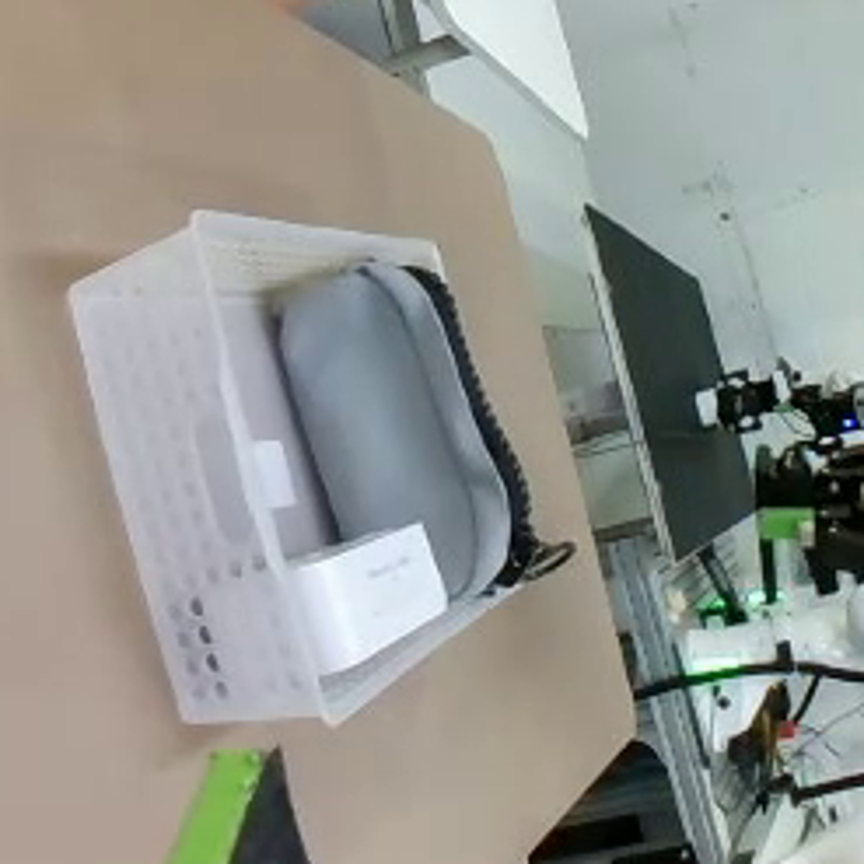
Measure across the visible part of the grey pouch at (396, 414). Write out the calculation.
True span ~ 18.4 cm
Endpoints: (343, 273), (465, 597)
Span in the image = sqrt((465 - 343)**2 + (597 - 273)**2) = 346 px
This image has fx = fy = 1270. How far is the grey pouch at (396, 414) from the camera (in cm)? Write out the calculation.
Depth = focal length * true span / span in the image = 1270 * 18.4 / 346 = 67.5 cm
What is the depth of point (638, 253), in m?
2.39
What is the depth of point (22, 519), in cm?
45.3
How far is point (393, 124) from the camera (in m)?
0.97
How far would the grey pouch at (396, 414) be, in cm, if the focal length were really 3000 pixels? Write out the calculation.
Depth = focal length * true span / span in the image = 3000 * 18.4 / 346 = 159.5 cm
